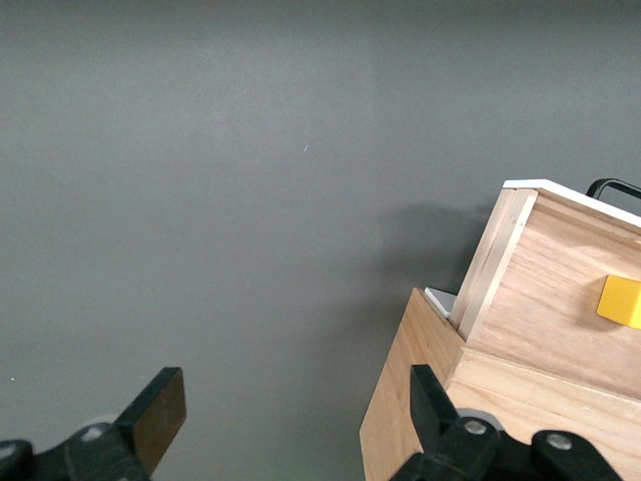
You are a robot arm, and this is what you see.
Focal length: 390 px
How far is the drawer at pixel (541, 292) from where the picture was taken? Answer in a sentence.
The camera is separated from the drawer at pixel (541, 292) by 0.471 m.
Need the camera-distance difference: the spot at (315, 430) minus the spot at (567, 342). Answer in a sentence.
The distance from the camera to the spot at (315, 430) exceeds that to the spot at (567, 342) by 0.148 m.
Find the depth of the spot at (477, 40). Answer in a sentence.
The spot at (477, 40) lies at roughly 0.506 m from the camera.
Distance between the spot at (520, 425) and the drawer at pixel (541, 292) please
Answer in a sentence.
The 3D distance between the spot at (520, 425) and the drawer at pixel (541, 292) comes to 0.166 m.
Do you think the spot at (620, 418) or the spot at (331, 204) is closer to the camera? Answer in a sentence.
Out of the spot at (620, 418) and the spot at (331, 204), closest to the camera is the spot at (620, 418).
Tell me the distance from the camera to the spot at (520, 425). Answer in a sentence.
The distance between the lens and the spot at (520, 425) is 0.383 m.
How far away does the spot at (11, 193) sit from the point where this was shot? Answer in a sentence.
The spot at (11, 193) lies at roughly 0.551 m from the camera.
